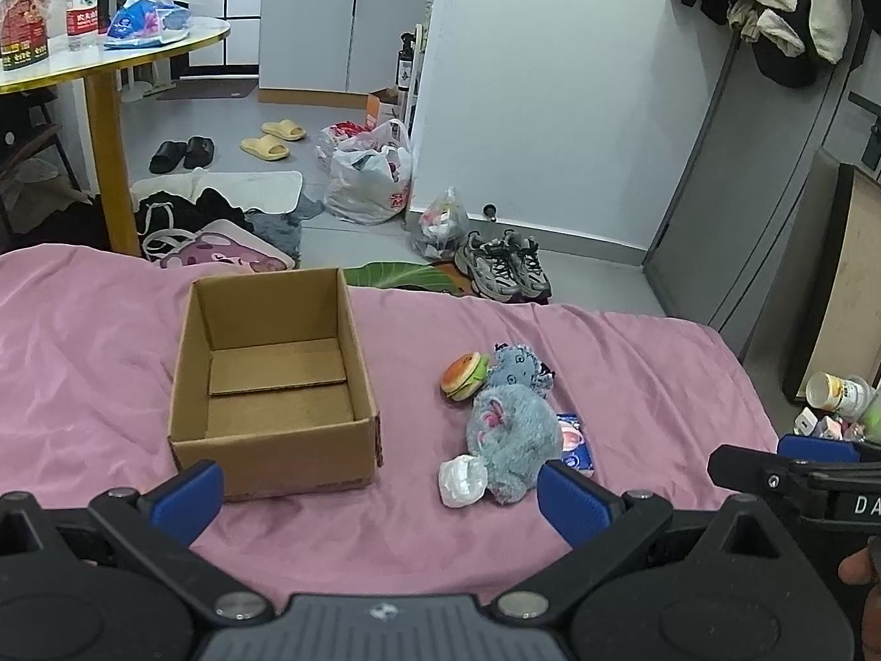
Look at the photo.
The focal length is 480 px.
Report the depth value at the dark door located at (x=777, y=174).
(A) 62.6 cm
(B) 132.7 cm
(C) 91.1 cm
C
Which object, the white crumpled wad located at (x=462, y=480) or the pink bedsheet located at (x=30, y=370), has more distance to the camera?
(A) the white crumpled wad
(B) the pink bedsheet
B
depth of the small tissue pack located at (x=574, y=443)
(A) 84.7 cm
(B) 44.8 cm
B
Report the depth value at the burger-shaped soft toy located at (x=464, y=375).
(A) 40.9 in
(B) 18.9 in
B
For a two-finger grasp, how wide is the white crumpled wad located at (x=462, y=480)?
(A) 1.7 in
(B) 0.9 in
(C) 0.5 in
A
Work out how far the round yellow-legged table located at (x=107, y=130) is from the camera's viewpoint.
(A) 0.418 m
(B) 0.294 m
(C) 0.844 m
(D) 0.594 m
C
